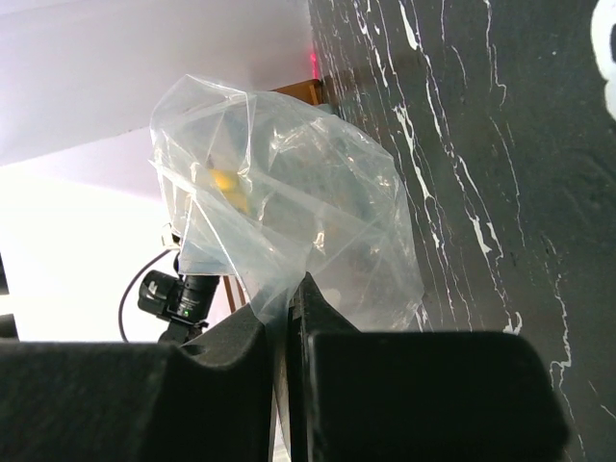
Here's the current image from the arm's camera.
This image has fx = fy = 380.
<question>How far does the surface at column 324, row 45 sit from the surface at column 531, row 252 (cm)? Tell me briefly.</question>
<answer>Approximately 51.4 cm.</answer>
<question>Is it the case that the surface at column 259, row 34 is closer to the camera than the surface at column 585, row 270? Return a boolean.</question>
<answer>false</answer>
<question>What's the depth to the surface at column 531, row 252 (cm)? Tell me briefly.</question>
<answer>Looks like 11.4 cm.</answer>
